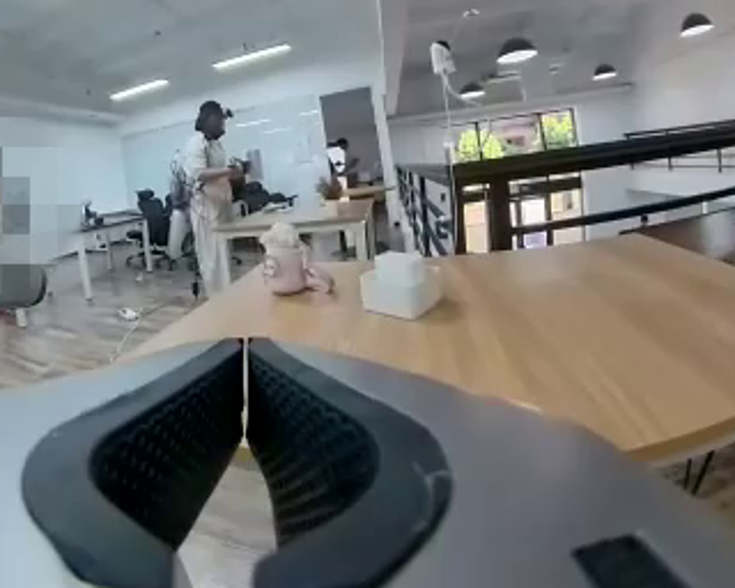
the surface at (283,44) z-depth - 3.76 meters
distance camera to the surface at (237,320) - 0.72 meters
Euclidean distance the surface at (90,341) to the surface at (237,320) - 2.15 meters
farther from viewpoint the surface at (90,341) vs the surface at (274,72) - The surface at (274,72)
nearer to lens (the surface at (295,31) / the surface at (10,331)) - The surface at (10,331)
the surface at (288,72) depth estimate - 4.73 meters
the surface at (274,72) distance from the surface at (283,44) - 1.08 meters
